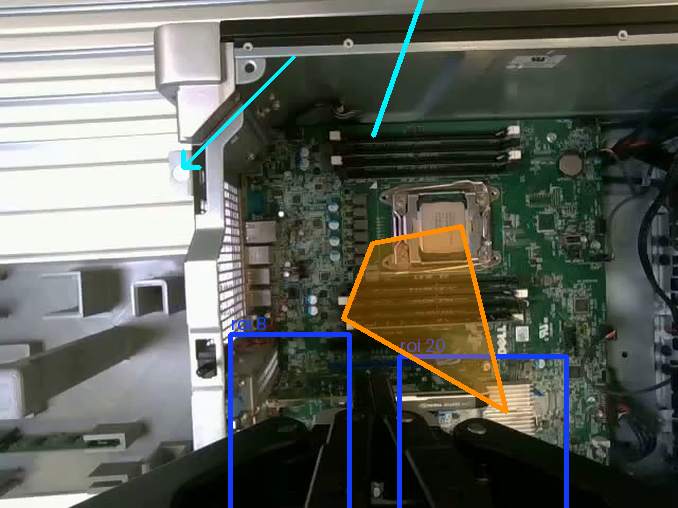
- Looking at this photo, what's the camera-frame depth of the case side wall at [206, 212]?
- 22.3 centimeters.
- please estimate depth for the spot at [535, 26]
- 22.1 centimeters.
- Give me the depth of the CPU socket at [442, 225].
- 35.0 centimeters.
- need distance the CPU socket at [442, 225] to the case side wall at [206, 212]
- 20.3 centimeters.
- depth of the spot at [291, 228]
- 35.8 centimeters.
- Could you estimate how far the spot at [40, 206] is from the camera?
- 38.0 centimeters.
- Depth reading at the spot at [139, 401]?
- 37.3 centimeters.
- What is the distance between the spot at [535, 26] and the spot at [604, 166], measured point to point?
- 18.7 centimeters.
